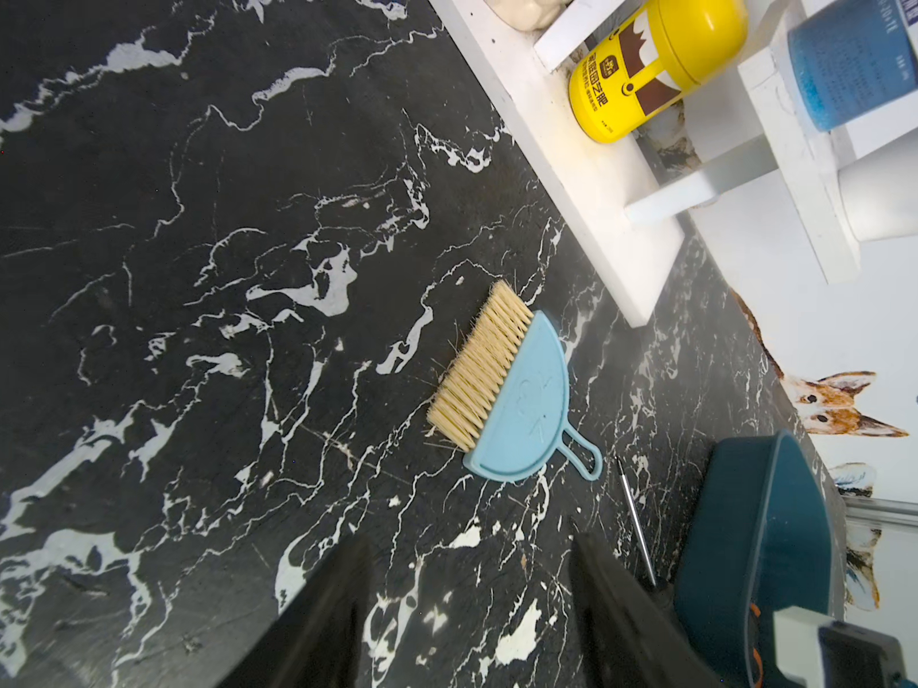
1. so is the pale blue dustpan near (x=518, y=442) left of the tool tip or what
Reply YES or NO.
NO.
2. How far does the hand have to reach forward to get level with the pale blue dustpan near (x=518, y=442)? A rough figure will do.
6 inches.
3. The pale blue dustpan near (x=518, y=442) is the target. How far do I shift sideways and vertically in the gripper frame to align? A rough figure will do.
1 inch right, 4 inches down.
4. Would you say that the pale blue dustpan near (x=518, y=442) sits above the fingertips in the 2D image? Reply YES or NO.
YES.
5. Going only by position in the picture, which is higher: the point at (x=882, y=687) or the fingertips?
The fingertips are higher in the picture.
